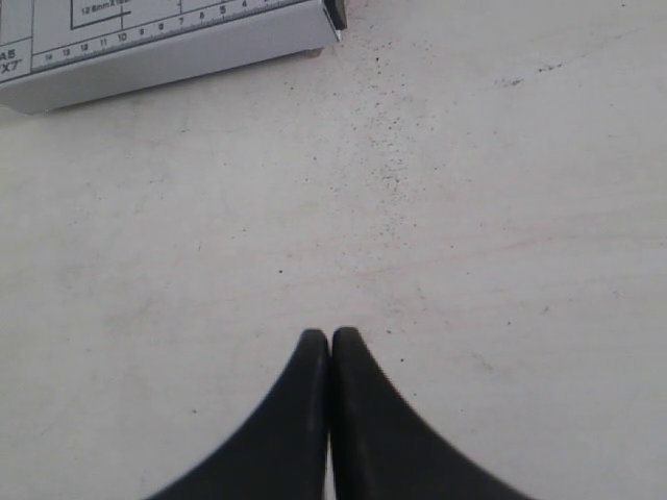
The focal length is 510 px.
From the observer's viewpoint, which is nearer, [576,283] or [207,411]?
[576,283]

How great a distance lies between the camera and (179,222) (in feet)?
0.825

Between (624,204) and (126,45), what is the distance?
0.219 metres

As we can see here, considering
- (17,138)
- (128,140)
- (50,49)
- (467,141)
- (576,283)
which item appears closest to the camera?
(576,283)

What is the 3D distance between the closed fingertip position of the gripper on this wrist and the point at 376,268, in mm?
104

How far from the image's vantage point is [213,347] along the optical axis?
0.235 metres

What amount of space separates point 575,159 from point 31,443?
11.01 inches

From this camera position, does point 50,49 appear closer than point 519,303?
No

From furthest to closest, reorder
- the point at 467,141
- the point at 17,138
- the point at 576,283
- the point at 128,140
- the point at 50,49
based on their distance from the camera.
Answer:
the point at 17,138 > the point at 128,140 > the point at 50,49 > the point at 467,141 > the point at 576,283

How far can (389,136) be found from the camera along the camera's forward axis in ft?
0.755

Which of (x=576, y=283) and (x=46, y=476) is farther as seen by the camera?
(x=46, y=476)

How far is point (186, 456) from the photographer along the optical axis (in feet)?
0.752

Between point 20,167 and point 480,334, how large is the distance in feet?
0.835

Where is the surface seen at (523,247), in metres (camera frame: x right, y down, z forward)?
(0.077, 0.008, 0.207)

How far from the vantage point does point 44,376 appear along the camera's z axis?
256 millimetres

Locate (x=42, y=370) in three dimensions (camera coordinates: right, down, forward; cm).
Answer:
(-14.3, 7.0, 25.7)

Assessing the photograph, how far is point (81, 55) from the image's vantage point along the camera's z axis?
237 mm

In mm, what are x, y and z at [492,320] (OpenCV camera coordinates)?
(64, 36, 205)

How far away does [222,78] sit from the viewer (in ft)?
0.850

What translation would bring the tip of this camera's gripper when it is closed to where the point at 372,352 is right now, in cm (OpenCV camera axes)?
(1.8, 2.0, 9.5)

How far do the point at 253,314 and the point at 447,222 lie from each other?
0.312 ft

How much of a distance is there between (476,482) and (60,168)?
0.276 m

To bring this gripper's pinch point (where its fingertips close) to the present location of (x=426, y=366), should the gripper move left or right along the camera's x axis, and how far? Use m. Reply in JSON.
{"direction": "right", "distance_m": 0.039}

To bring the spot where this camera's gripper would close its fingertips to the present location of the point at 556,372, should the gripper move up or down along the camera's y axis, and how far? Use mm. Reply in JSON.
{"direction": "down", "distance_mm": 22}

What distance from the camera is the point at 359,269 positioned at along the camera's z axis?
0.223 meters

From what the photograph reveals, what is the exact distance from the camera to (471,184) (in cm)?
21.6

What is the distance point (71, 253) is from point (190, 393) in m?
0.098
